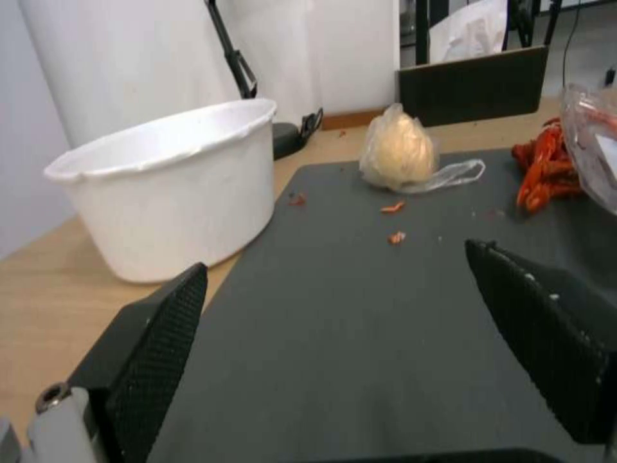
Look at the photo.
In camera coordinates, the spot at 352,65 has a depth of 25.0 in.
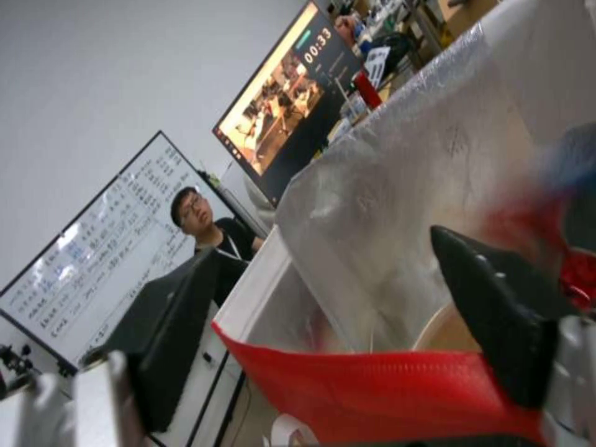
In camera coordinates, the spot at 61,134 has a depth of 81.3 in.
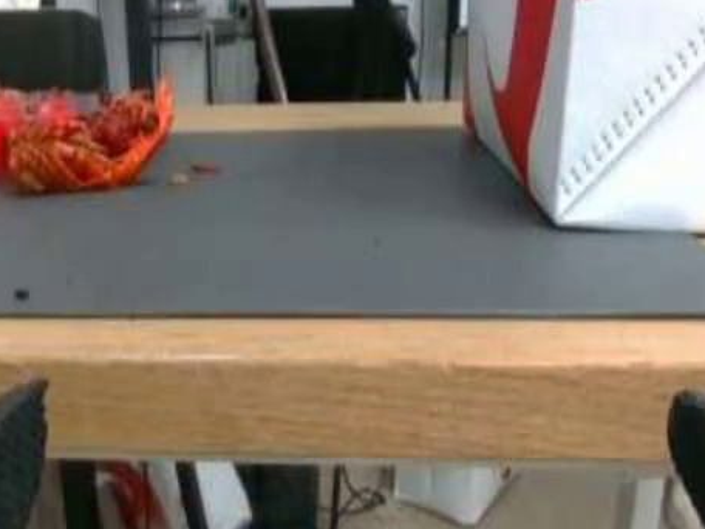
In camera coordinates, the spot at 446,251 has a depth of 11.5 in.
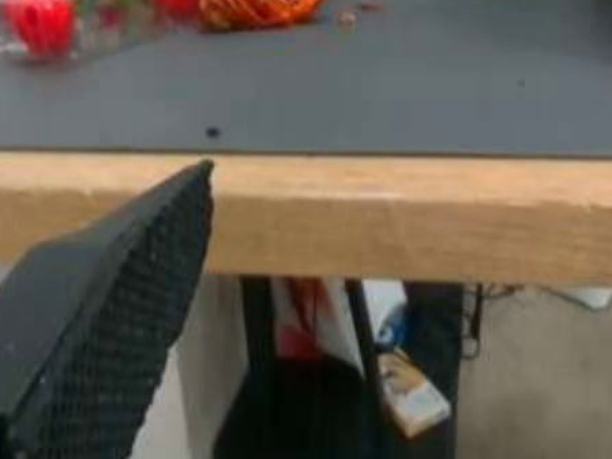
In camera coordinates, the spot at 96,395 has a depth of 3.5 in.
